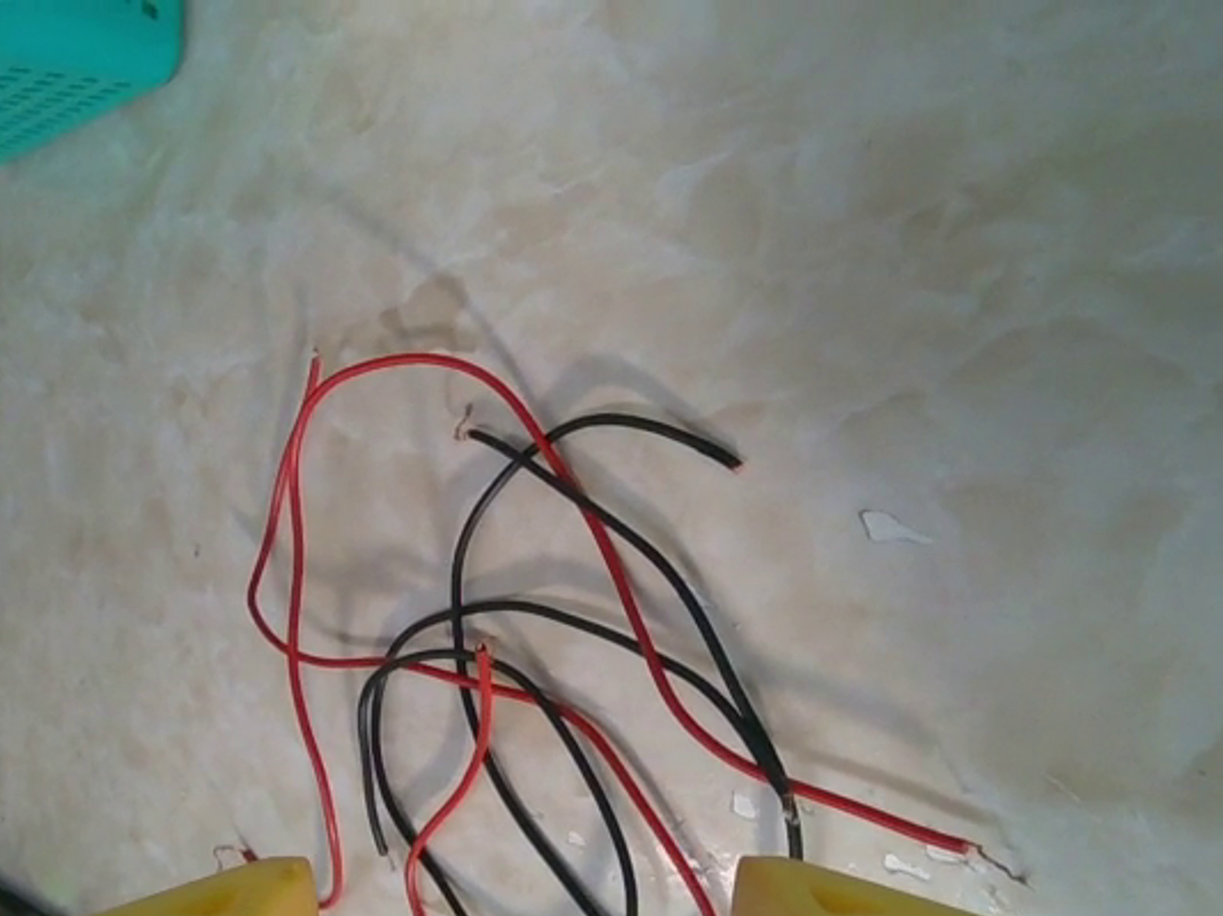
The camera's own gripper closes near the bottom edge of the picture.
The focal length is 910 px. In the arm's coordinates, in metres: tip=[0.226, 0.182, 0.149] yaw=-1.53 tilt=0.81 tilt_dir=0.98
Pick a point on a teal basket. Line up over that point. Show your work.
Teal basket: at (5, 74)
Going straight down, the gripper lands at: (923, 714)
Offset right in the picture ~ -0.308 m
Offset up in the picture ~ 0.218 m
Picture right, in the arm's axes = (cos(yaw), sin(yaw)) = (cos(-1.53), sin(-1.53)) = (0.041, -0.999)
Picture up, in the arm's axes = (-sin(yaw), cos(yaw)) = (0.999, 0.041)
Move = offset right * picture right + offset up * picture up = -0.308 * (0.041, -0.999) + 0.218 * (0.999, 0.041) = (0.205, 0.317) m
New position = tip + move = (0.226, 0.182) + (0.205, 0.317) = (0.431, 0.499) m
Distance to move = sqrt(0.205**2 + 0.317**2) = 0.378 m
Lined up before the move (within 0.02 m)? 0.378 >= 0.02, so no
